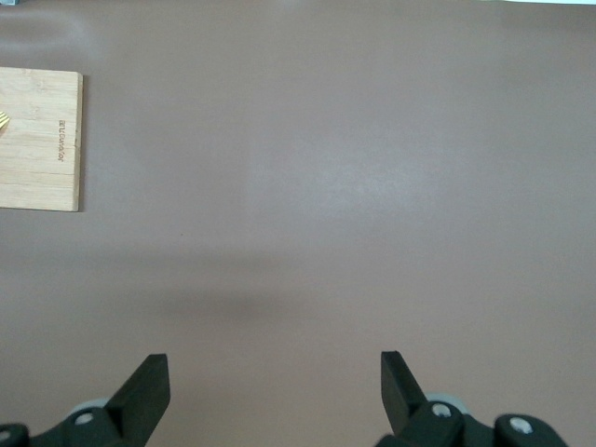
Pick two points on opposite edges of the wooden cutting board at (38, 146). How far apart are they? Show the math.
Real size: about 23.6 cm
Opposite edges: (37, 209), (41, 70)
Size in the image = sqrt((41 - 37)^2 + (209 - 70)^2) = 139 px
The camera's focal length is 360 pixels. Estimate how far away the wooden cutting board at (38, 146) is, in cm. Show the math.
Depth = focal length * real size / size in the image = 360 * 23.6 / 139 = 61.1 cm
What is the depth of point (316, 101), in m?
0.621
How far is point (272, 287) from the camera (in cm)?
63.8
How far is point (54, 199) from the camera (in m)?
0.618
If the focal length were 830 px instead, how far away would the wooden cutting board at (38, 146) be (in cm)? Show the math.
Depth = focal length * real size / size in the image = 830 * 23.6 / 139 = 140.9 cm
